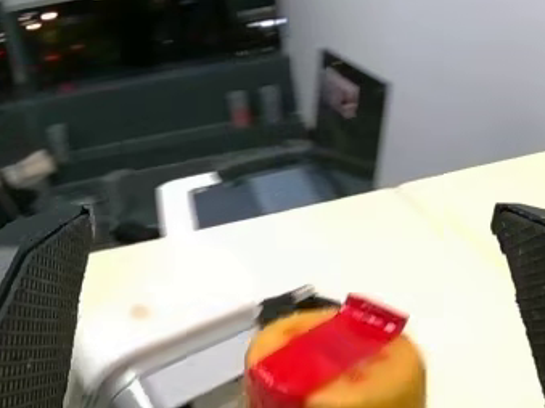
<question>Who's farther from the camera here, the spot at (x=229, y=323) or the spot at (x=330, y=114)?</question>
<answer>The spot at (x=330, y=114).</answer>
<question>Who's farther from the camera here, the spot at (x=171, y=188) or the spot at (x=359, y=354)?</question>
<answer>The spot at (x=171, y=188).</answer>
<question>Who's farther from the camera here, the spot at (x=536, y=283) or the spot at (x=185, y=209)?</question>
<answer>The spot at (x=185, y=209).</answer>
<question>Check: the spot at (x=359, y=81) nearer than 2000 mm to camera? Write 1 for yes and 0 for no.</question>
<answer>1</answer>
